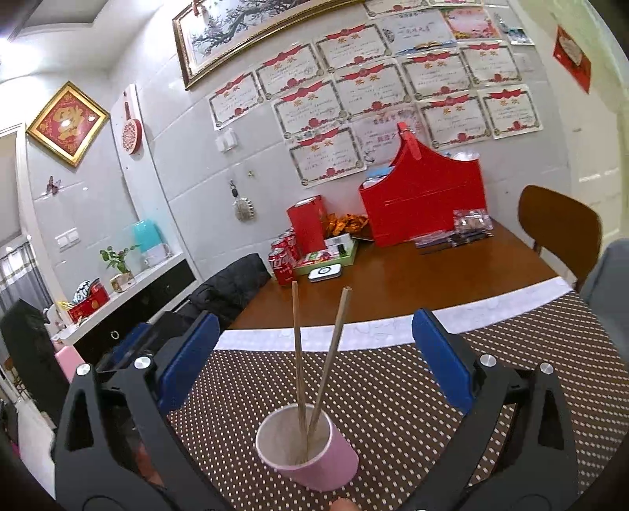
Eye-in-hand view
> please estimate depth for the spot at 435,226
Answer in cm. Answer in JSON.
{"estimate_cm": 70.7}
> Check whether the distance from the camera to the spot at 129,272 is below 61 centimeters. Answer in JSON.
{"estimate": false}
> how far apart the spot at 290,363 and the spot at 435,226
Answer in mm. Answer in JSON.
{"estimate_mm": 587}
